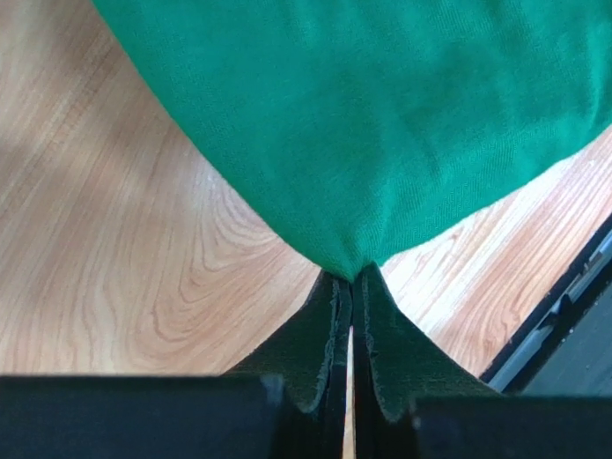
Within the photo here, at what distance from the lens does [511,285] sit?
0.27 metres

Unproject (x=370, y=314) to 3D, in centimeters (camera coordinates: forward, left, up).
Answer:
(10.6, -1.2, -1.6)

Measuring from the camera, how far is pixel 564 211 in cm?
26.3

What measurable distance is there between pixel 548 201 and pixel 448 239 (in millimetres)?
56

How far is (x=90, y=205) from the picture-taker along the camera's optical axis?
177 millimetres

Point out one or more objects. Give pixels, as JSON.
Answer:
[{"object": "cloth", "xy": [420, 55]}]

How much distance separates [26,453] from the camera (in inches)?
1.29

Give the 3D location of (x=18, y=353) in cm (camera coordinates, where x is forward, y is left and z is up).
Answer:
(18.9, 9.0, -3.9)

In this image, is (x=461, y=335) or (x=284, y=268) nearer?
(x=284, y=268)

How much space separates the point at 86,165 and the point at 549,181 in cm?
19.0

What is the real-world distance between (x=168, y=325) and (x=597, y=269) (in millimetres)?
237

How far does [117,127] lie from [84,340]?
0.07 meters

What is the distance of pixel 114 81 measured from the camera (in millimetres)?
163

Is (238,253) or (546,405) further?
(238,253)

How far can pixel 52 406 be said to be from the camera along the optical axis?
3.4 centimetres

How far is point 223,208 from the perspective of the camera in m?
0.19

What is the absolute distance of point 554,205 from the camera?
0.26m

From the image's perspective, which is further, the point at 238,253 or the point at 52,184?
the point at 238,253
